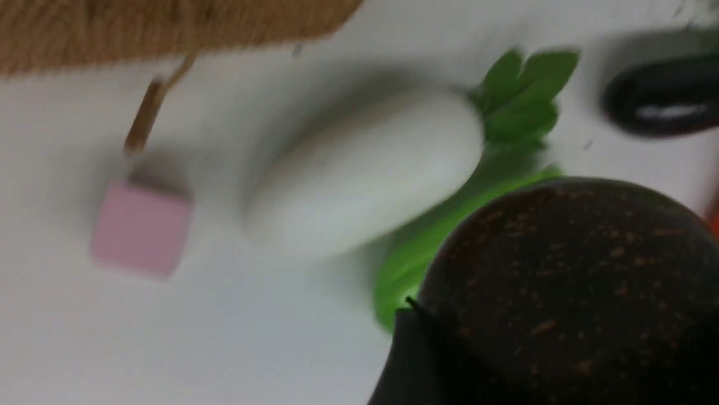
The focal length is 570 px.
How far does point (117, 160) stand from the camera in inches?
11.48

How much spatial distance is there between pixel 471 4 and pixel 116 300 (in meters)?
0.251

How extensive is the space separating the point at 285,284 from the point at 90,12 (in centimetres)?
16.1

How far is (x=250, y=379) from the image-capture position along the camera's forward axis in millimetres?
304

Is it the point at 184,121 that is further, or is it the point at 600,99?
the point at 600,99

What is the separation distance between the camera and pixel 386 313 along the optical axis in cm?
29.0

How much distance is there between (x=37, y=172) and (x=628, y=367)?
283 millimetres

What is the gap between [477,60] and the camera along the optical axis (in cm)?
32.9

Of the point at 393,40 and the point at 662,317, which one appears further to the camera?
the point at 393,40

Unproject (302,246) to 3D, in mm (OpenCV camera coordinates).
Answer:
(-28, 22, 277)

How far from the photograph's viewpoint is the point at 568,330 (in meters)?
0.093

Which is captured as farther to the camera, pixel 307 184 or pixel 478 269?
pixel 307 184

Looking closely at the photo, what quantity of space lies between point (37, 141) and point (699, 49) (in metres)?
0.381

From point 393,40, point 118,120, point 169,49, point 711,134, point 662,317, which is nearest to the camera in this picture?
point 662,317

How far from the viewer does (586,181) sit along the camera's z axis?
0.111 m

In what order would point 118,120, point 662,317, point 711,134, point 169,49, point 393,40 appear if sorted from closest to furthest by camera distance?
point 662,317 → point 169,49 → point 118,120 → point 393,40 → point 711,134

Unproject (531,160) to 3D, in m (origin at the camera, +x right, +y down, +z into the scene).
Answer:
(0.100, -0.025, 0.333)

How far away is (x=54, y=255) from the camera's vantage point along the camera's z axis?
286 mm

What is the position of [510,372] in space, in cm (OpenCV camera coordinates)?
(2.4, 2.7, 9.2)

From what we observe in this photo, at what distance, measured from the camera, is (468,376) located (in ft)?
0.313

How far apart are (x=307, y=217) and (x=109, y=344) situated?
0.404 feet

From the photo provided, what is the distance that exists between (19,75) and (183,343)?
156mm

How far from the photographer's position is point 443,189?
0.944 feet
